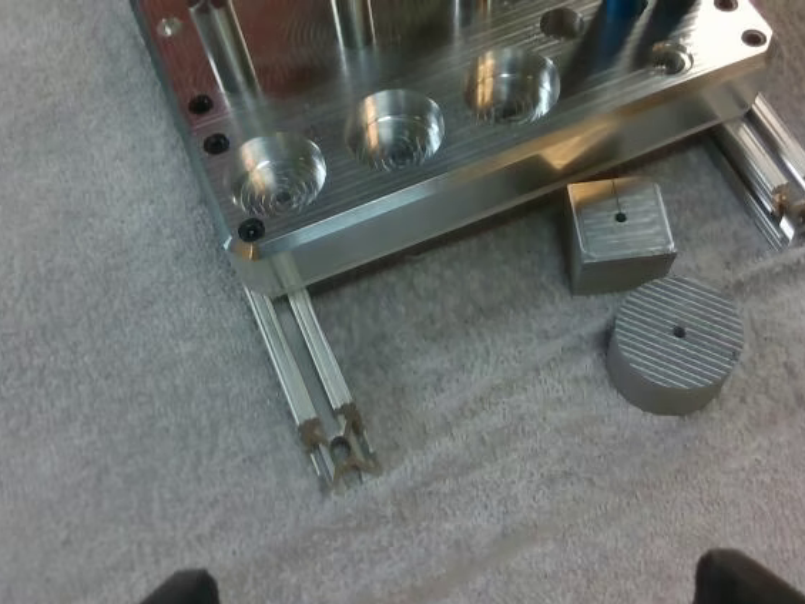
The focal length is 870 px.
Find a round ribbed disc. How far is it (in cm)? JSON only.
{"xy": [678, 331], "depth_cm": 34.2}
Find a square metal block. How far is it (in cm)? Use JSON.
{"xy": [621, 241], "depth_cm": 35.9}
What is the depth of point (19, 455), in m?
0.366
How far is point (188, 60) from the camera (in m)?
0.375
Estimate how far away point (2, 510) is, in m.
0.356
